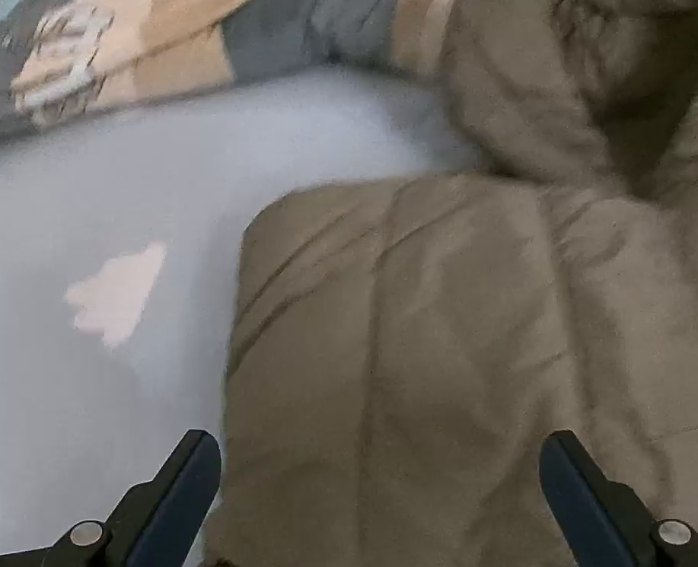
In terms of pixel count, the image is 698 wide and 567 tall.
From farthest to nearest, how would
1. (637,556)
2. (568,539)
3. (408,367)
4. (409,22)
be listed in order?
(409,22), (408,367), (568,539), (637,556)

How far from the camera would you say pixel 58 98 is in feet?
1.473

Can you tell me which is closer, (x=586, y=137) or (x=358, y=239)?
(x=358, y=239)

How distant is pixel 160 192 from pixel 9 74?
34.7 cm

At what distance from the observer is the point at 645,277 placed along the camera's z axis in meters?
0.172

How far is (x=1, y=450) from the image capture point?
0.209 m

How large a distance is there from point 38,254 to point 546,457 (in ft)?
1.253

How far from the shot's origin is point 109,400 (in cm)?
23.2

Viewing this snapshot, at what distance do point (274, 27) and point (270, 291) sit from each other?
370mm

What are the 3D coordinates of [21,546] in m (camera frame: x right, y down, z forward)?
(-0.175, 0.132, 0.171)

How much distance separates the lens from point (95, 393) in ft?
0.771

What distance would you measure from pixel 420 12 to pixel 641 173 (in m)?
0.260

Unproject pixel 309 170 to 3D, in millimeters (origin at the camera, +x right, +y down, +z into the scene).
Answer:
(-32, -90, 364)

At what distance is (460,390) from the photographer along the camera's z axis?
0.150 meters

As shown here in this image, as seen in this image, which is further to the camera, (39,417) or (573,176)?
(573,176)

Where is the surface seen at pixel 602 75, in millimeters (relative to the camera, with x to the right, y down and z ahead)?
(218, -187, 341)

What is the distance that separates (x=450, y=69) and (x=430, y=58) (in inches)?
6.29

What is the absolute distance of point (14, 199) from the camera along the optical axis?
0.386 m

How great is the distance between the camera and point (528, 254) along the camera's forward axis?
184 millimetres

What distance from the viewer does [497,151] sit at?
0.953 feet

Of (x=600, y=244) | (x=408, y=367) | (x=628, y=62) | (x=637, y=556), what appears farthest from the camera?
(x=628, y=62)

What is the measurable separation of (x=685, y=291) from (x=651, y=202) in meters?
0.156

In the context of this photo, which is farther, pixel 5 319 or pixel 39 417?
pixel 5 319
